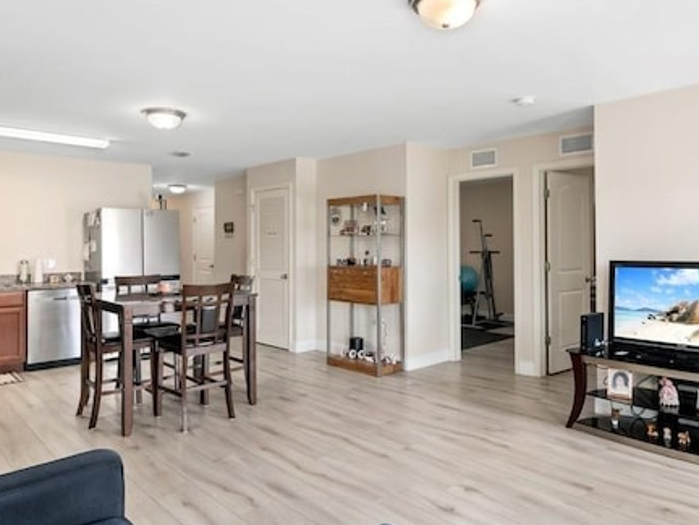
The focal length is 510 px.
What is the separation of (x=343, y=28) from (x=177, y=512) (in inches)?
101

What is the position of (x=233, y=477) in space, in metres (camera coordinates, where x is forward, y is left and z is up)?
(2.96, 0.65, -1.22)

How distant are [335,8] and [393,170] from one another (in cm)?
315

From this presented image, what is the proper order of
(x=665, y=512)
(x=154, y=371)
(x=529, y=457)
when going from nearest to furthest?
(x=665, y=512) → (x=529, y=457) → (x=154, y=371)

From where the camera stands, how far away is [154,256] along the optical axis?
6347mm

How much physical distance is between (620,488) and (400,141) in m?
3.75

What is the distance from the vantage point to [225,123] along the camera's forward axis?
4.70 m

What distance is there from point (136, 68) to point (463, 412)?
11.0 feet

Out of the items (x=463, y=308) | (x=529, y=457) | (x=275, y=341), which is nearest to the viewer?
(x=529, y=457)

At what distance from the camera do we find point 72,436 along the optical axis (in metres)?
3.68

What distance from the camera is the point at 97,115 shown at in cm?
442

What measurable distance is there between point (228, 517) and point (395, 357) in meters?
3.21

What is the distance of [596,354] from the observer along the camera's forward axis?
3.43 m

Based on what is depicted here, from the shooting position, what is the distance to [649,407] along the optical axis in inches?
130

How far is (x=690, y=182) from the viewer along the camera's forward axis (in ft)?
11.0

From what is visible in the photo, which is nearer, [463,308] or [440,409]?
[440,409]

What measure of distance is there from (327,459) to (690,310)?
2509 millimetres

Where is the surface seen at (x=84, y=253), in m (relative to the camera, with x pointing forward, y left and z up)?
(6.54, 3.25, 0.11)

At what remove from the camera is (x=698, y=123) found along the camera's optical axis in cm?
331

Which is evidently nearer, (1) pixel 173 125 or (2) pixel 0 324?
(1) pixel 173 125

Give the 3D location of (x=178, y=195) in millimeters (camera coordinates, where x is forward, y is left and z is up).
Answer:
(10851, 3514, 1396)

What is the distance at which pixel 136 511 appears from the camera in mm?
2597
